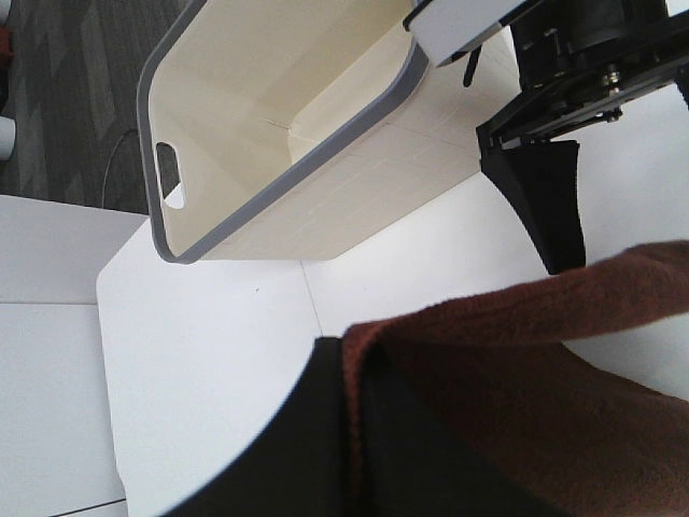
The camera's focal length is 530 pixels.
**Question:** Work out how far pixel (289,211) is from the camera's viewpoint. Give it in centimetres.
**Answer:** Its depth is about 47.2 centimetres.

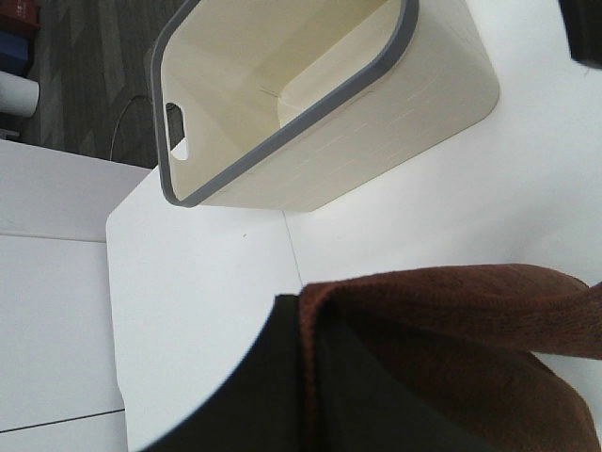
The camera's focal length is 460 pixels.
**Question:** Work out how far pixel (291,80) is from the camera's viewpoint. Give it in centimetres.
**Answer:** Its depth is about 71.7 centimetres.

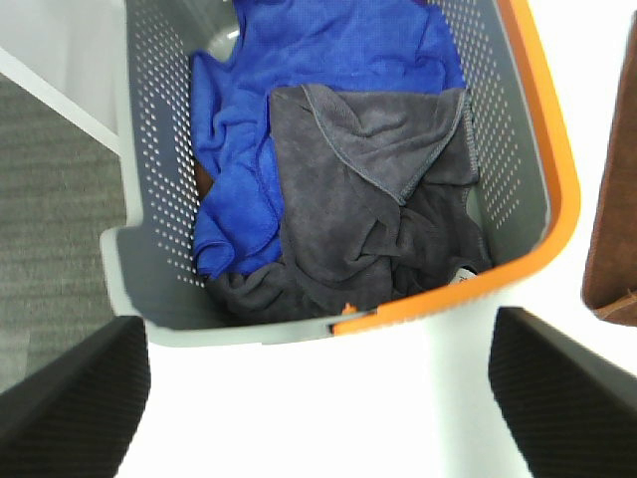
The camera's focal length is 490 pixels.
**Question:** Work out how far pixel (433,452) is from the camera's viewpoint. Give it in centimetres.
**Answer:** Its depth is about 40.3 centimetres.

